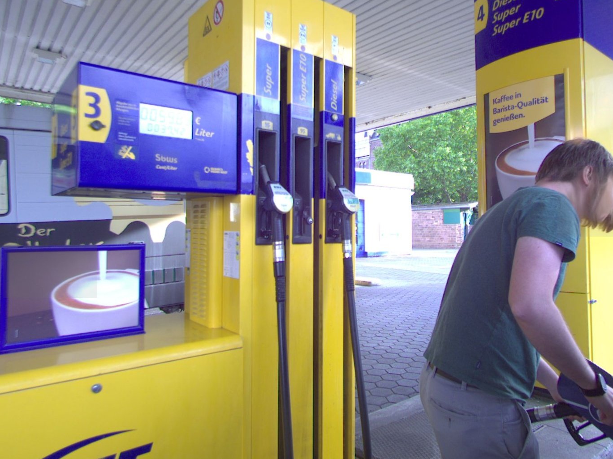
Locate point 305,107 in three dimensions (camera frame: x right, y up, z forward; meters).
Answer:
(0.00, 0.41, 1.55)

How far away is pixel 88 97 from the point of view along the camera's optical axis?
1.29 m

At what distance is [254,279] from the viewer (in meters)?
12.6

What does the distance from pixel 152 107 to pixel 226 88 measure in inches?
9.7

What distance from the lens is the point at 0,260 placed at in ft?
14.6

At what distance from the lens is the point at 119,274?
5.08 metres

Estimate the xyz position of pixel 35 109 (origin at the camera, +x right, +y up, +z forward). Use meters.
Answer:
(-2.82, 1.21, 4.73)

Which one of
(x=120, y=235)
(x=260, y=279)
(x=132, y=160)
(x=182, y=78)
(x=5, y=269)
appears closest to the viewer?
(x=132, y=160)

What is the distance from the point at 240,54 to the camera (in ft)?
5.57

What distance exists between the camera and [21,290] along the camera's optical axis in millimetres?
4576

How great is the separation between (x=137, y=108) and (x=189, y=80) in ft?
0.67

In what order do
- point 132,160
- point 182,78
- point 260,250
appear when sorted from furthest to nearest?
point 260,250 > point 182,78 > point 132,160

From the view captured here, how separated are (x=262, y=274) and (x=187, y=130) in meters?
13.3

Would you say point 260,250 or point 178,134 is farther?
point 260,250

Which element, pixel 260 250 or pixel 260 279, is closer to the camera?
pixel 260 279

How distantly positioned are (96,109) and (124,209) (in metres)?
3.92

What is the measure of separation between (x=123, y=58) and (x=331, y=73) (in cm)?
91

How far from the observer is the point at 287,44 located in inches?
55.6

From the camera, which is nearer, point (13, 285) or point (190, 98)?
point (190, 98)

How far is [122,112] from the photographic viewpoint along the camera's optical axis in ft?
4.59

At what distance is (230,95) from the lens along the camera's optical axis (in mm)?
1397

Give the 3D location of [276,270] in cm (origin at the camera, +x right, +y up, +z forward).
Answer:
(-103, -138, 1581)

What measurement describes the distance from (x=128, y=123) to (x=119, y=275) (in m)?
4.26
